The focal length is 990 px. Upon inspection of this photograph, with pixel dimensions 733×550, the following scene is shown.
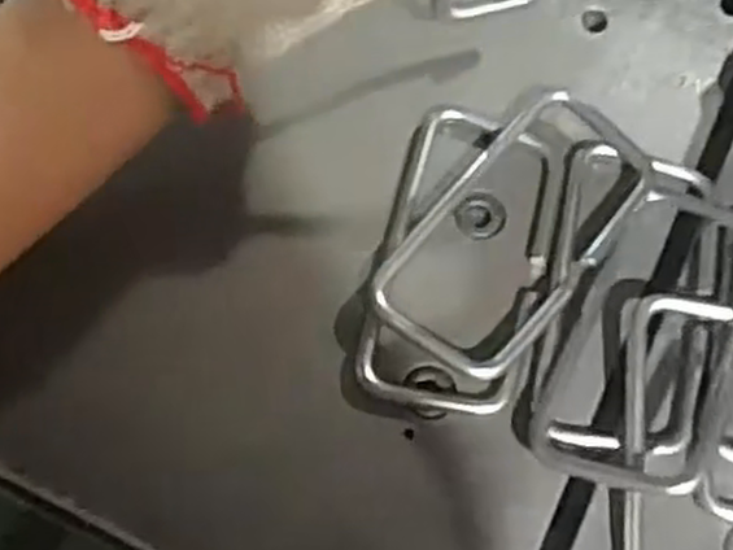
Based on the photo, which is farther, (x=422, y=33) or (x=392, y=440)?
(x=422, y=33)

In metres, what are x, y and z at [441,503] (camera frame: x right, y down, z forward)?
(0.023, 0.070, 0.307)

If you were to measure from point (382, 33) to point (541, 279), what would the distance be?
0.106 meters

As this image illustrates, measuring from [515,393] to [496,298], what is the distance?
0.033 metres

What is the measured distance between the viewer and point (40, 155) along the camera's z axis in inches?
10.22

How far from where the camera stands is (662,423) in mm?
317

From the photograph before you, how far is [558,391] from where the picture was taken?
31.4 centimetres

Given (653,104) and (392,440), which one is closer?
(392,440)

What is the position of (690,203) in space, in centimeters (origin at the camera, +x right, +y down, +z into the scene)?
(11.1, -2.5, 34.5)

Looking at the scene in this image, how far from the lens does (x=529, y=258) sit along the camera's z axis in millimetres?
332

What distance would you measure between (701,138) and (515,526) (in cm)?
15.2

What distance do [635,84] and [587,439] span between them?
133 mm

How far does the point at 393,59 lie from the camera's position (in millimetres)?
354

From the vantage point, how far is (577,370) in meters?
0.320

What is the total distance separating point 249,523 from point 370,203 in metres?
0.112

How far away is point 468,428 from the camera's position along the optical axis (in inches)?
12.32

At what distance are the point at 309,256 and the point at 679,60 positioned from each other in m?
0.156

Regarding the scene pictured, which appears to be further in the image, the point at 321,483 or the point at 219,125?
the point at 219,125

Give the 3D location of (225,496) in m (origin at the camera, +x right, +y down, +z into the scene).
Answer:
(-0.043, 0.068, 0.303)

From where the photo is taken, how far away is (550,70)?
36.0cm

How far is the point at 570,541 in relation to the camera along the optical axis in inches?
11.95
